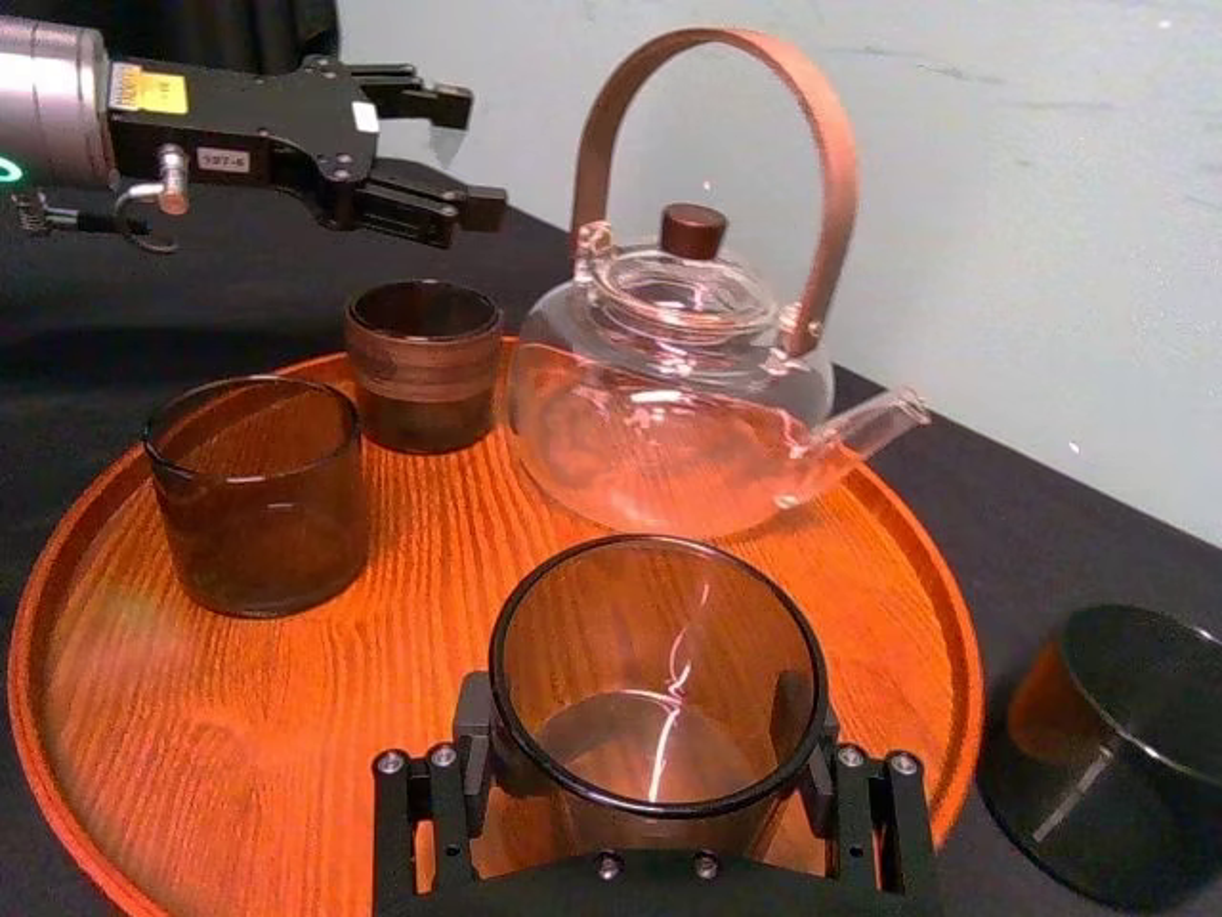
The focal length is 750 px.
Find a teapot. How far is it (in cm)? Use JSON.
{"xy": [669, 396], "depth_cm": 29.1}
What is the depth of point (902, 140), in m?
0.442
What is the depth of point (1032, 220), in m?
0.402
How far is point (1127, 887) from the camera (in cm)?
21.2
